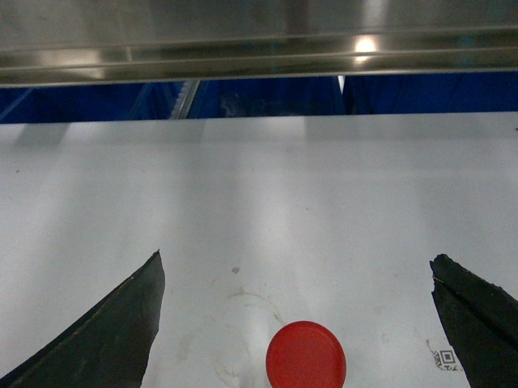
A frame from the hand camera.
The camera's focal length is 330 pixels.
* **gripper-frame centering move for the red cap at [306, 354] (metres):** right by 0.010, then down by 0.070
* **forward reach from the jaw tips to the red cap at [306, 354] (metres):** 0.020
